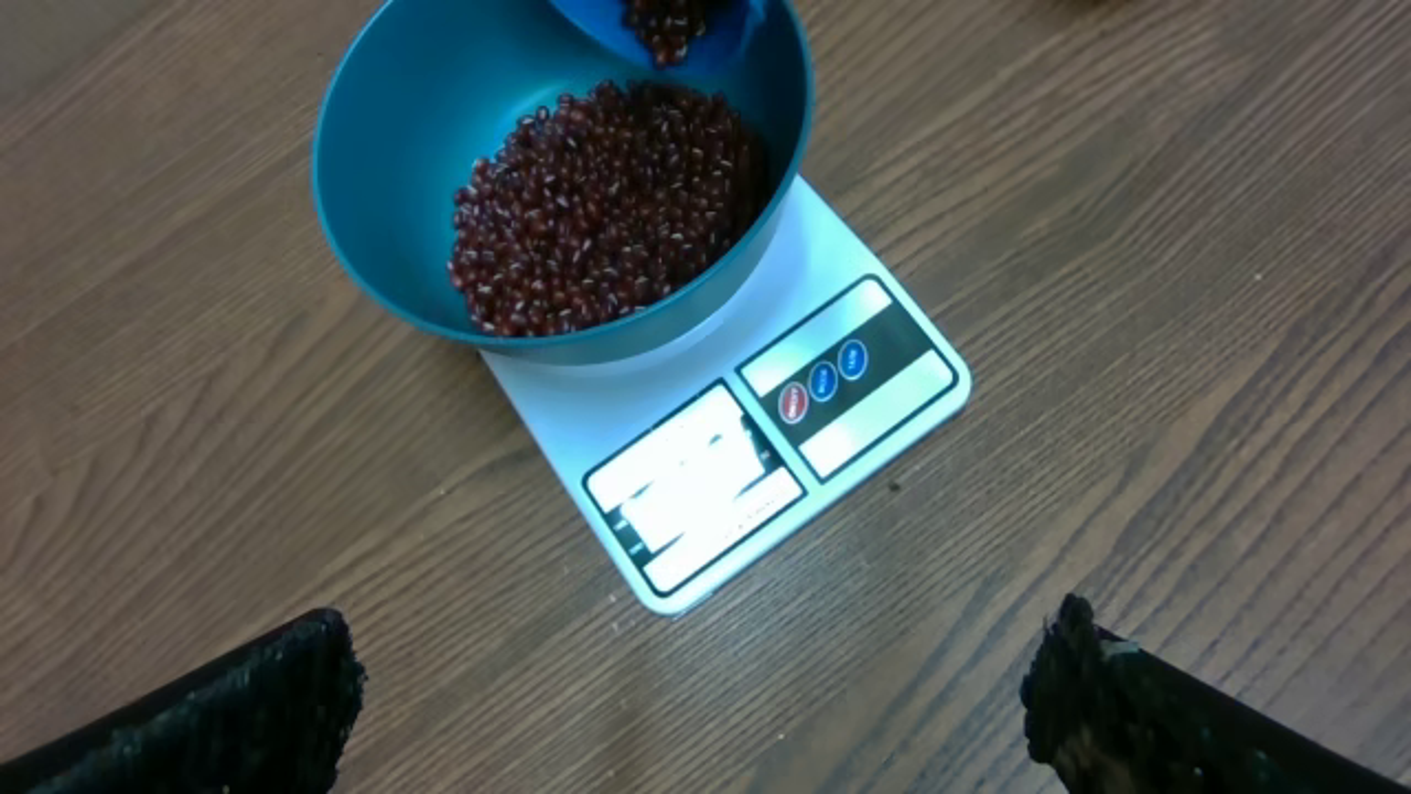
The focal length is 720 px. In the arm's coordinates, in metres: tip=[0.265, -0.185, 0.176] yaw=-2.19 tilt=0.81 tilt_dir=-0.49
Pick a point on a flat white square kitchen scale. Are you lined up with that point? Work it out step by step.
Flat white square kitchen scale: at (728, 473)
Where the gripper would land if lowered straight down: (770, 658)
Gap right in the image ≈ -0.013 m
Gap up in the image ≈ 0.065 m
Image right, in the arm's axes = (cos(yaw), sin(yaw)) = (cos(-2.19), sin(-2.19)) = (-0.580, -0.814)
Image up, in the arm's axes = (-sin(yaw), cos(yaw)) = (0.814, -0.580)
Move = gap right · image right + gap up · image up = -0.013 · (-0.580, -0.814) + 0.065 · (0.814, -0.580) = (0.060, -0.027) m
Target = tip + move = (0.265, -0.185) + (0.060, -0.027) = (0.325, -0.212) m
Length of the move = √(0.060² + (-0.027)²) = 0.066 m
Lined up (within 0.02 m)? 0.066 ≥ 0.02, so no
